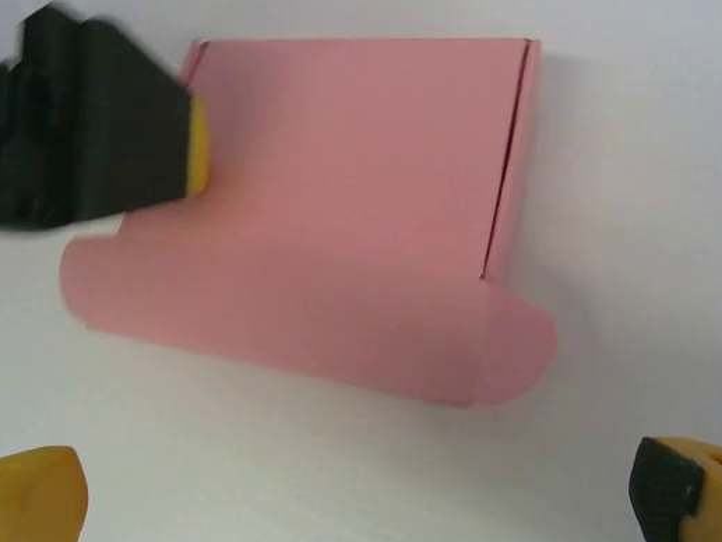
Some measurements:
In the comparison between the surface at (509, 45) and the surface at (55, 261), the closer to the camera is the surface at (509, 45).
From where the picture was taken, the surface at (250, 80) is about two hundred seventeen millimetres away.
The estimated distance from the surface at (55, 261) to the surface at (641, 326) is two hundred fifty-nine millimetres.
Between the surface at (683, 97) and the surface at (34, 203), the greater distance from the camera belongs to the surface at (683, 97).
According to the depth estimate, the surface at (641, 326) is one hundred ninety-one millimetres from the camera.
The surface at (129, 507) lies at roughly two hundred ten millimetres from the camera.
